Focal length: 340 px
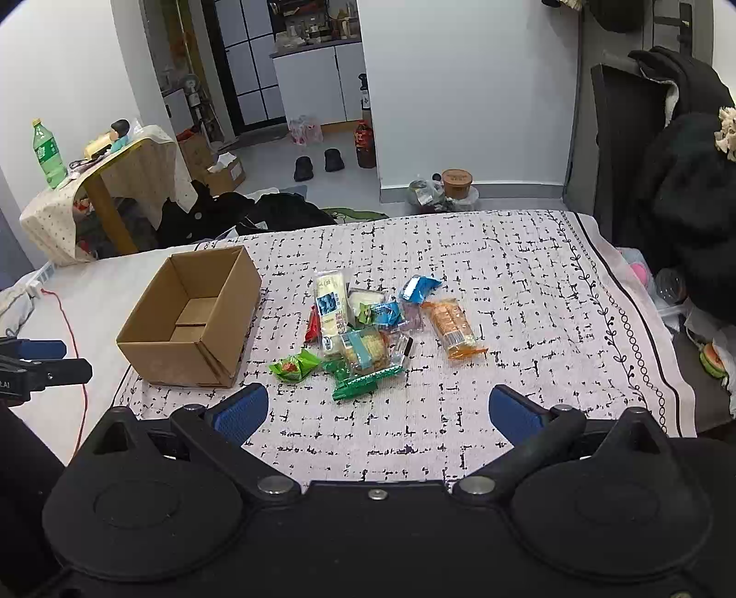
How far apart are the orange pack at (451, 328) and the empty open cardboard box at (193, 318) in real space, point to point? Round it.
42 centimetres.
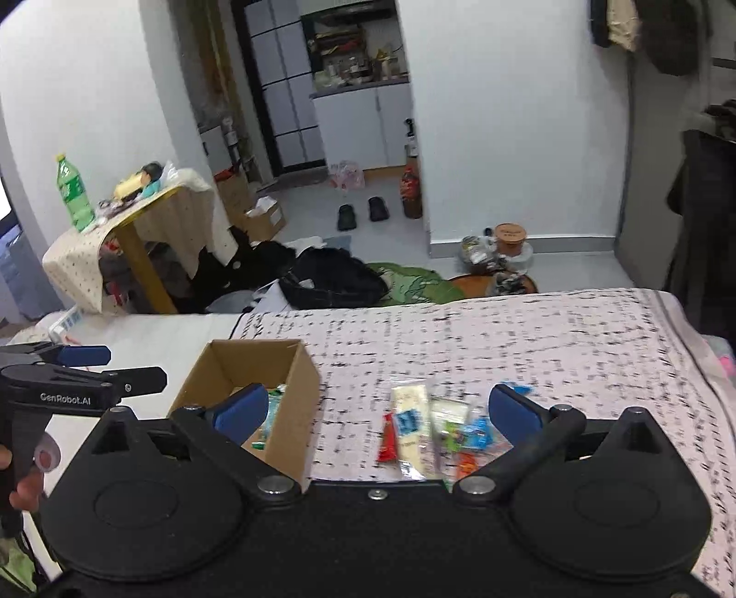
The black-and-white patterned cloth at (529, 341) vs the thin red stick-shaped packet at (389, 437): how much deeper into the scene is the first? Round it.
9 centimetres.
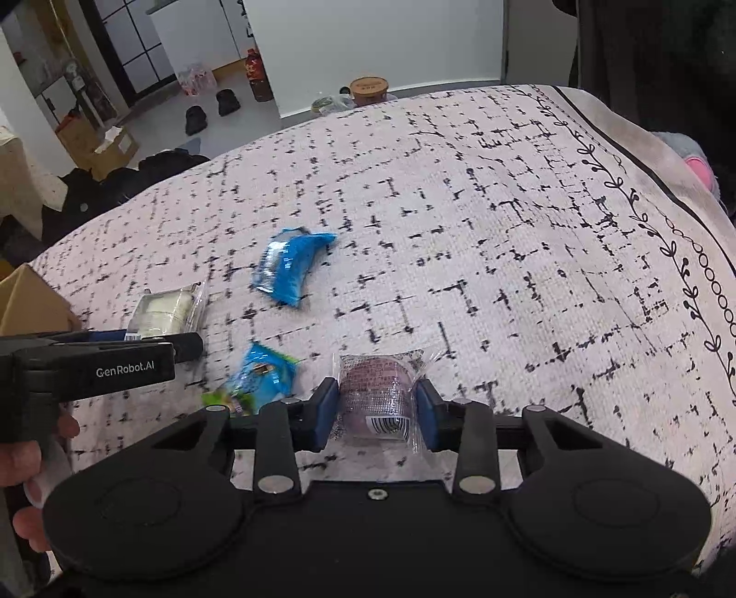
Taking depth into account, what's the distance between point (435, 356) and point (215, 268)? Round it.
19 centimetres.
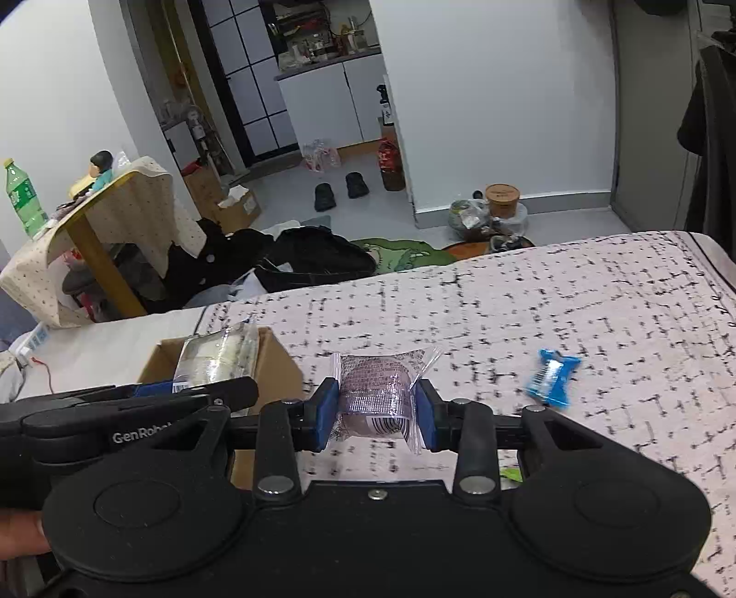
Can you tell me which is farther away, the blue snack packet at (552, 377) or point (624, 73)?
Point (624, 73).
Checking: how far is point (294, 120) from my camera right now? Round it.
223 centimetres.
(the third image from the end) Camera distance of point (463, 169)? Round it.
131 centimetres.
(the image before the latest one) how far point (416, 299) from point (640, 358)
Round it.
15 centimetres.
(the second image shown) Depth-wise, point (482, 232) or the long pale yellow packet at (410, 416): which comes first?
The long pale yellow packet at (410, 416).
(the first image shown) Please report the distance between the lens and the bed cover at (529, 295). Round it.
45 centimetres.
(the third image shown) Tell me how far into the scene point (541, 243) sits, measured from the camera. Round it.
21 centimetres.
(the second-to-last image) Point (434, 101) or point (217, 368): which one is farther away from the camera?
Point (434, 101).
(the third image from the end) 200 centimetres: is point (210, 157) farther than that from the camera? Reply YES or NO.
YES.
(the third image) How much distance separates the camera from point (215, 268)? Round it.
26 centimetres.
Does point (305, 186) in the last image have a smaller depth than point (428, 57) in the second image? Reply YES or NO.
NO.
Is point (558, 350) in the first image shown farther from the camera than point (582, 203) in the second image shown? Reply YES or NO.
NO.
